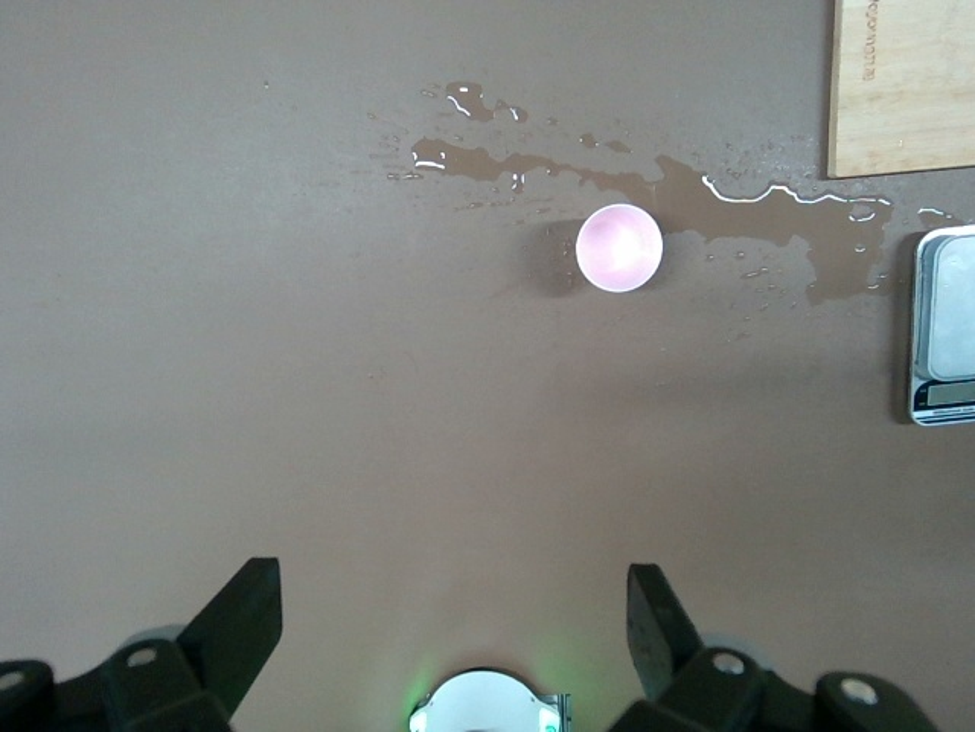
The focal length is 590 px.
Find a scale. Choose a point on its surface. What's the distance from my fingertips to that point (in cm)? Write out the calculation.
Where the fingertips would meet: pixel (455, 596), depth ~ 16.4 cm
Scale: pixel (942, 328), depth ~ 57.8 cm
Ahead = object depth - fingertip depth = 57.8 - 16.4 = 41.4 cm
Right of the fingertips ~ 45.5 cm
Down from the fingertips ~ -10.6 cm
Distance = sqrt(ahead**2 + right**2 + down**2) = sqrt(41.4**2 + 45.5**2 + (-10.6)**2) = 62.4 cm
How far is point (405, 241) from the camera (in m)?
0.610
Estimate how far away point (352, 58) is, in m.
0.569
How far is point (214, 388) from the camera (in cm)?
65.3
